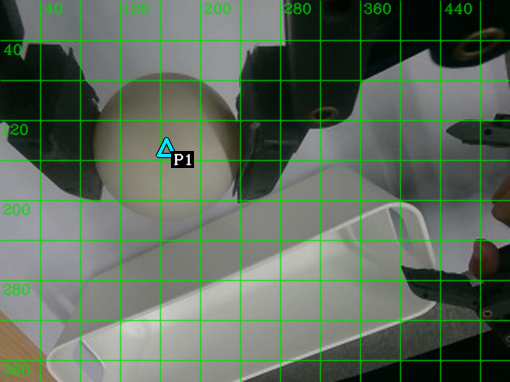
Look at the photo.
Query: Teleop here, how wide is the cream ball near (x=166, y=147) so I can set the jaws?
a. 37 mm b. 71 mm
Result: a
